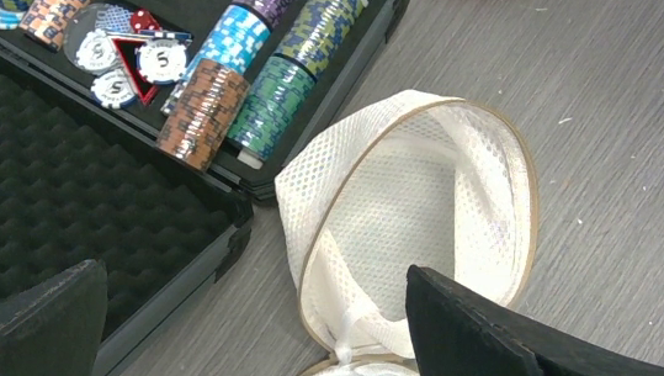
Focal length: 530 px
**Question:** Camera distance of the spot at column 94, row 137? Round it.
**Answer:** 0.40 m

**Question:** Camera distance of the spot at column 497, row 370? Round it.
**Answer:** 0.09 m

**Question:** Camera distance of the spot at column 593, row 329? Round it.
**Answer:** 0.38 m

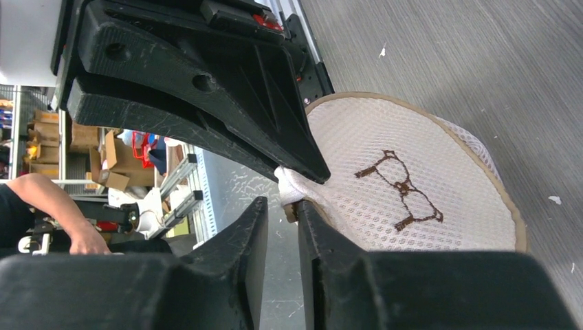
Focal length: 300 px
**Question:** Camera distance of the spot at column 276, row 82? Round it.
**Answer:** 0.17 m

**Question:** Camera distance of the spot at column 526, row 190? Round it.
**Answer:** 0.31 m

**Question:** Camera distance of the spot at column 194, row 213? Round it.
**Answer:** 0.88 m

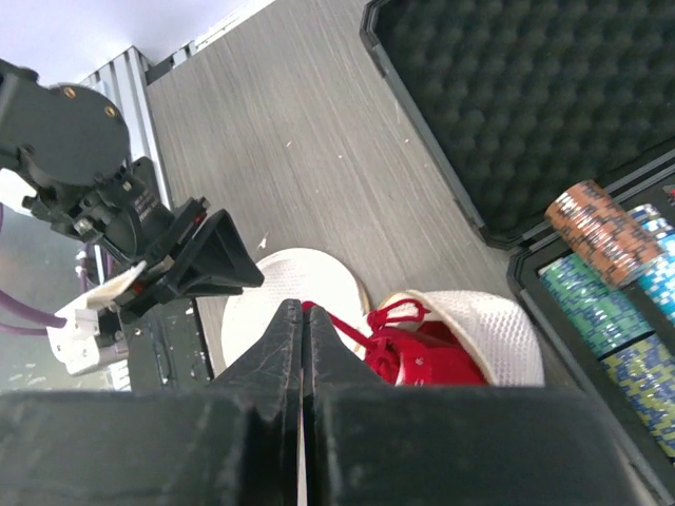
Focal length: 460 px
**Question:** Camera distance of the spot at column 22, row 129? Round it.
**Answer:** 0.23 m

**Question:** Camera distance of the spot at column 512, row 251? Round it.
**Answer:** 0.41 m

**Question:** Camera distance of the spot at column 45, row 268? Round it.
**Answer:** 0.62 m

